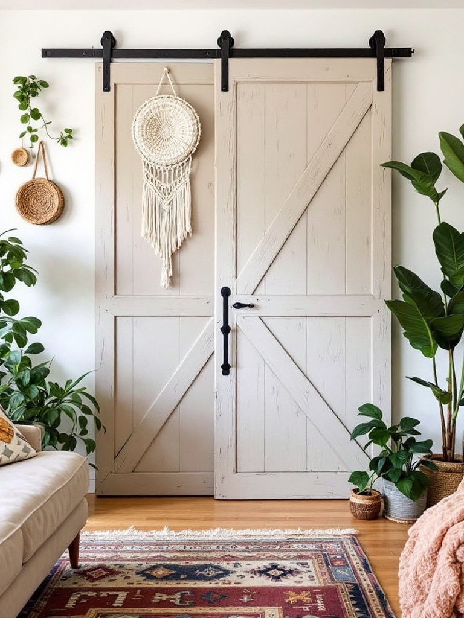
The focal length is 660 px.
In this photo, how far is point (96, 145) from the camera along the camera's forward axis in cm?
377

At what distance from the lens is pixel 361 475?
132 inches

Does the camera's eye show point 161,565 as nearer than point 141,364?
Yes

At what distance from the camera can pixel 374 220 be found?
373 centimetres

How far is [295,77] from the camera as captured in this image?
3732 mm

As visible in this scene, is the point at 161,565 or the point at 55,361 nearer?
the point at 161,565

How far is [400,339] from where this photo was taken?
12.5ft

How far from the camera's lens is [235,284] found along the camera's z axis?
3.75 metres

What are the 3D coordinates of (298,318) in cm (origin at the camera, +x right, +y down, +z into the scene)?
(38, 6, 377)

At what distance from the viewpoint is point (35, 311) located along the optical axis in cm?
384

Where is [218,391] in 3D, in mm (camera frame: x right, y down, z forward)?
(-78, 475, 3744)

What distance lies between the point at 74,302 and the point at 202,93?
56.1 inches

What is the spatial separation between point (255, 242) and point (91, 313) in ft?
3.43

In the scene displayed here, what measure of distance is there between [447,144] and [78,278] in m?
2.16

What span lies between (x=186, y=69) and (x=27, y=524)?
2.74m

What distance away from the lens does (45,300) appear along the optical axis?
3838mm

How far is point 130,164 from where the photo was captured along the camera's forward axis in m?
3.79

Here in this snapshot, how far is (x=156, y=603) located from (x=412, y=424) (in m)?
1.65

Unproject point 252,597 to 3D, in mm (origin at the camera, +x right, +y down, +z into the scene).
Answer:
(77, 1072, 2436)

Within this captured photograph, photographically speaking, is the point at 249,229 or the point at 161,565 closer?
the point at 161,565

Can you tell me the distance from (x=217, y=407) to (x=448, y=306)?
4.52 feet
